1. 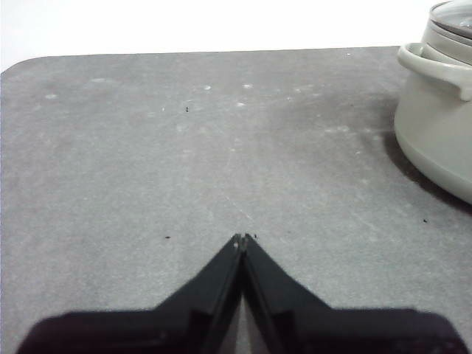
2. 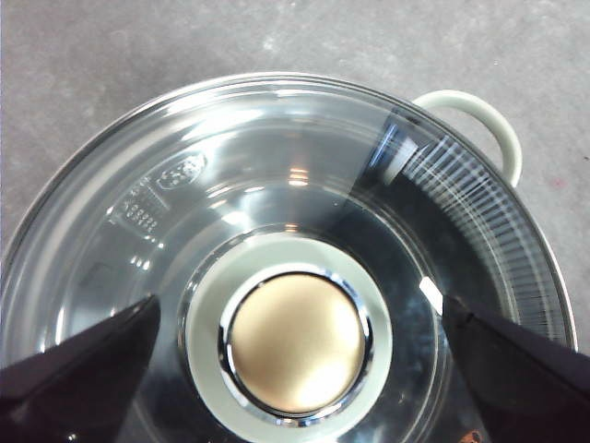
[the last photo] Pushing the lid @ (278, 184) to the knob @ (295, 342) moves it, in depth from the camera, closer
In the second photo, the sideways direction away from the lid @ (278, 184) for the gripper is right.
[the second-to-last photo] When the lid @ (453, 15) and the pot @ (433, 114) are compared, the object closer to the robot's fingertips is the pot.
